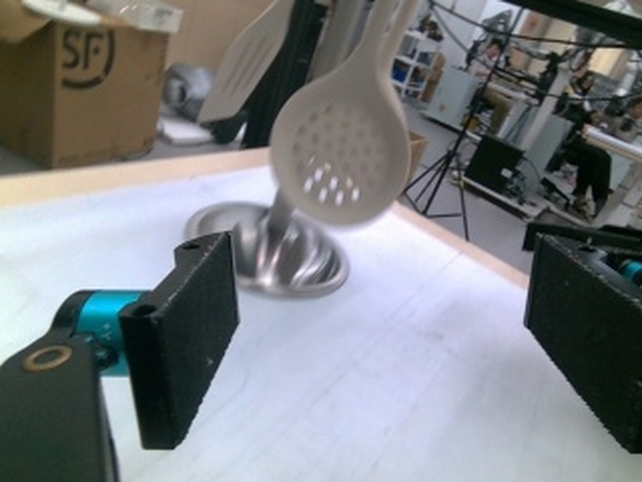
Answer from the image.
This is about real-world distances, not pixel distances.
point column 73, row 207 / point column 638, row 312 distance: 379mm
the skimmer at pixel column 342, row 155 depth from viewpoint: 308mm
point column 572, row 139 distance from viewpoint: 3297mm
